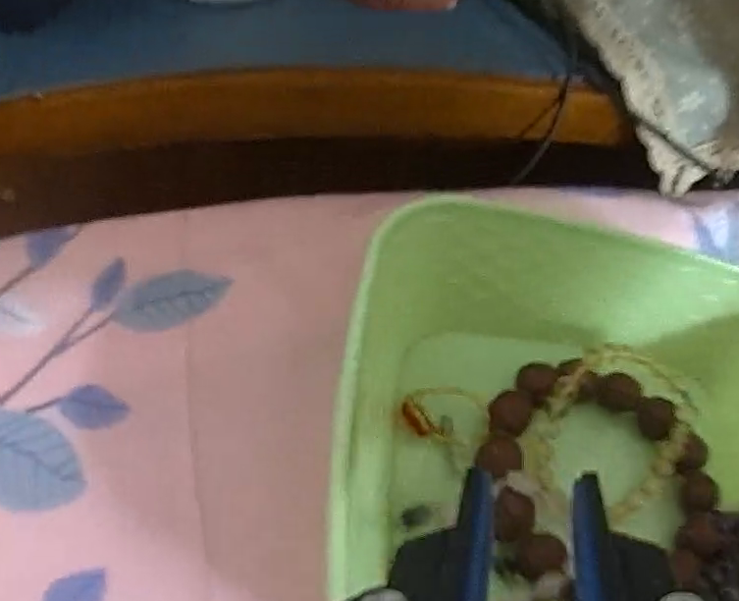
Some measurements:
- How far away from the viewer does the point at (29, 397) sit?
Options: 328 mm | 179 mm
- 179 mm
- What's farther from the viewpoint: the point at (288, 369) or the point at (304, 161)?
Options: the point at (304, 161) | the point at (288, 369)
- the point at (304, 161)
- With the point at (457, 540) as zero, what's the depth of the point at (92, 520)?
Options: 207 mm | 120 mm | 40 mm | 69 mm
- 69 mm
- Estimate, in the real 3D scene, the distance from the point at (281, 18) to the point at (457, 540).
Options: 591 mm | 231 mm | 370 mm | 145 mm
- 231 mm
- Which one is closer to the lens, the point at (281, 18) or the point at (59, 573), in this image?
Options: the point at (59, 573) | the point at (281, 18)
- the point at (59, 573)
